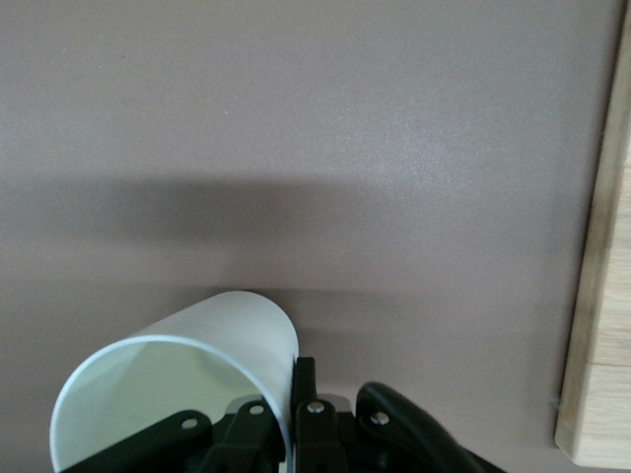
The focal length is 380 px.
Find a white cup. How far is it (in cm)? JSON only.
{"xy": [227, 349], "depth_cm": 12.0}
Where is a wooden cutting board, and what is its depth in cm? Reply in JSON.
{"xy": [595, 411], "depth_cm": 18.4}
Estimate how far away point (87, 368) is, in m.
0.13
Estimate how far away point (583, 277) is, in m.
0.18
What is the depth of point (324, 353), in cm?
19.4
